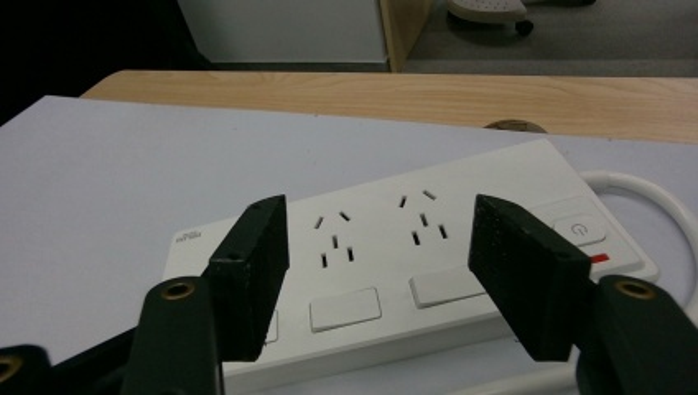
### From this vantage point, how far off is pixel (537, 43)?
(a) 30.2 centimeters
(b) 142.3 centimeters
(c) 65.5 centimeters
(b) 142.3 centimeters

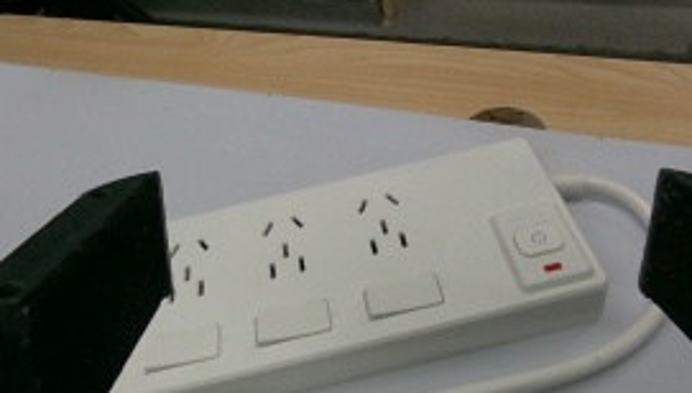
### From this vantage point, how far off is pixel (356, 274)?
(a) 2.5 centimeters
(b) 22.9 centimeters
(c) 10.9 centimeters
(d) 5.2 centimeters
(b) 22.9 centimeters

